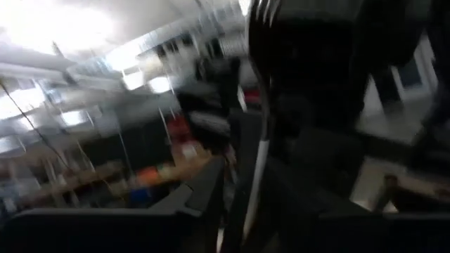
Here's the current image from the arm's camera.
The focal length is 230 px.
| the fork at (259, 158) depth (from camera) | 4.3 inches |
